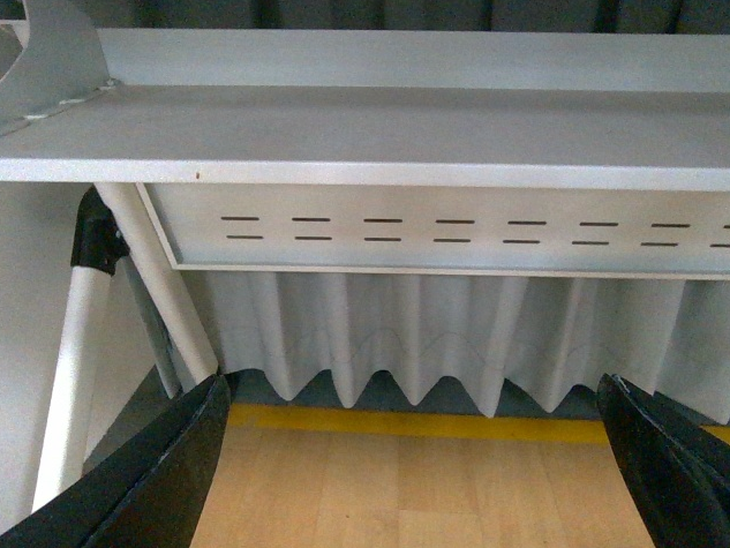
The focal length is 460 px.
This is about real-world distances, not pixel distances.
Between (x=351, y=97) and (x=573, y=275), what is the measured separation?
1.175 feet

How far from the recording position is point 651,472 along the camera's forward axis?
0.081 meters

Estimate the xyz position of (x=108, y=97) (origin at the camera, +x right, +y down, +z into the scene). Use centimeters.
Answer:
(-27.7, -19.1, 49.7)

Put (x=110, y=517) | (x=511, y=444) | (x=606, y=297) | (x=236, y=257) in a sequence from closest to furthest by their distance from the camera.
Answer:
(x=110, y=517) → (x=236, y=257) → (x=606, y=297) → (x=511, y=444)

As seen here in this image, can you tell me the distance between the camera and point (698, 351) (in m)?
0.683

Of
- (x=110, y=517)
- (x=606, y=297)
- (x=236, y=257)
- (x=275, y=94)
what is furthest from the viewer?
(x=606, y=297)

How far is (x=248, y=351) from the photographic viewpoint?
0.765 meters

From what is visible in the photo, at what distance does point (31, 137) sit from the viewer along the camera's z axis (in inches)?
15.39

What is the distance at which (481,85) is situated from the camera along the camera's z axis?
504 mm

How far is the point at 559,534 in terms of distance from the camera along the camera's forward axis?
0.643 m

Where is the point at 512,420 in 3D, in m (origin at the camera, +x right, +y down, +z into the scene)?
(0.269, 0.266, 0.830)

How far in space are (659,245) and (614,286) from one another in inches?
4.71

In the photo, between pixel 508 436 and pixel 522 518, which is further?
pixel 508 436

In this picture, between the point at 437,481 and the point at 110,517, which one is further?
the point at 437,481

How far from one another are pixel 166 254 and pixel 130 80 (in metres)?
0.198

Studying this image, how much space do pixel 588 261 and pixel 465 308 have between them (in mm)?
184

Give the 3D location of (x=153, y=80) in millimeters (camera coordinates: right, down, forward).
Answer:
(-220, -202, 480)

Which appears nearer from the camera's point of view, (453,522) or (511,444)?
(453,522)

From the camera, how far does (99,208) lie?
1.638ft

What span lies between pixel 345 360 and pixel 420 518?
0.840 feet

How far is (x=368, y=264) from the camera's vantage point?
0.608 m

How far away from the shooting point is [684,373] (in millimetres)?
706

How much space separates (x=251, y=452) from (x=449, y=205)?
527 millimetres
